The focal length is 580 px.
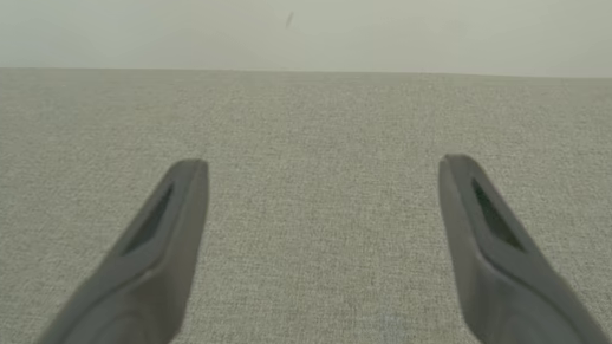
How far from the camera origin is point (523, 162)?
0.339 metres

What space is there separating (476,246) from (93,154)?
31.9 cm

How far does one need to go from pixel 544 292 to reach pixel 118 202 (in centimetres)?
27.5

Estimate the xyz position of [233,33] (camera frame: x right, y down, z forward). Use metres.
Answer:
(-0.081, -0.157, 0.661)

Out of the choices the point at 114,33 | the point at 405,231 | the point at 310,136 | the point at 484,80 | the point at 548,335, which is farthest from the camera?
the point at 114,33

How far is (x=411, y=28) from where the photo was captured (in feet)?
2.057

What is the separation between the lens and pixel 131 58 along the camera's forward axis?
0.695 meters

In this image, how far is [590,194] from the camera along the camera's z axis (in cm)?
30.9

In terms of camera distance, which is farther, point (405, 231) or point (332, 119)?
point (332, 119)

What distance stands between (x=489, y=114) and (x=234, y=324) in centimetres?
24.1

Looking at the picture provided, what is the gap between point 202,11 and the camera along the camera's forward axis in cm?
65.4

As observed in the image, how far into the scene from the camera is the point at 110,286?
0.080 metres

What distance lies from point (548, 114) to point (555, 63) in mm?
256

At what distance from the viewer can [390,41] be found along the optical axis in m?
0.639

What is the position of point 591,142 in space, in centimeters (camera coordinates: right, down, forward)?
(18.2, -1.9, 35.9)

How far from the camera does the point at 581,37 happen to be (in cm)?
60.2

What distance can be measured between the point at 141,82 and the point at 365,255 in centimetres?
27.9

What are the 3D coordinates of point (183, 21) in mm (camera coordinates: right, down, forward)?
(-137, -170, 664)

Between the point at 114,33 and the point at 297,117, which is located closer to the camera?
the point at 297,117

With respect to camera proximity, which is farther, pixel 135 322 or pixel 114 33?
pixel 114 33

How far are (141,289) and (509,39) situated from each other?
60.9 cm

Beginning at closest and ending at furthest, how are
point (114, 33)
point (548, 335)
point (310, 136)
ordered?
point (548, 335)
point (310, 136)
point (114, 33)

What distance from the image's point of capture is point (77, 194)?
331mm
